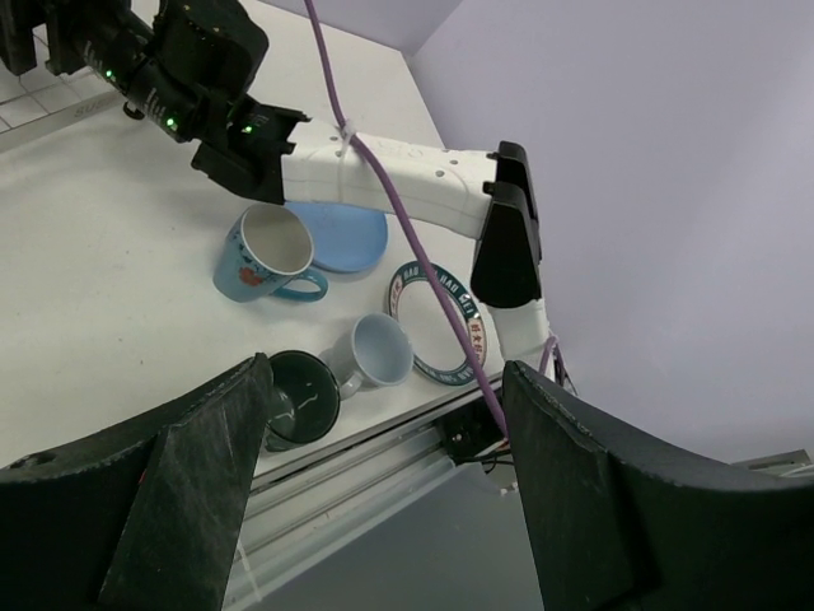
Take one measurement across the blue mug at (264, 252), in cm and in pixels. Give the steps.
Physical size: about 9.3 cm
Edge pixels: (221, 253), (312, 252)
Size in pixels = sqrt((312 - 221)^2 + (253 - 252)^2) = 91 px
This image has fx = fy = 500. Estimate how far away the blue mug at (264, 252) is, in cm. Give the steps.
Depth = focal length * physical size / size in pixels = 500 * 9.3 / 91 = 51.1 cm
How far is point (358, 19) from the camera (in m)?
0.935
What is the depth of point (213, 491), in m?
0.106
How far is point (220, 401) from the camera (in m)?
0.111
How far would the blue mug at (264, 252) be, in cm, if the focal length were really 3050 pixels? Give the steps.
Depth = focal length * physical size / size in pixels = 3050 * 9.3 / 91 = 311.7 cm
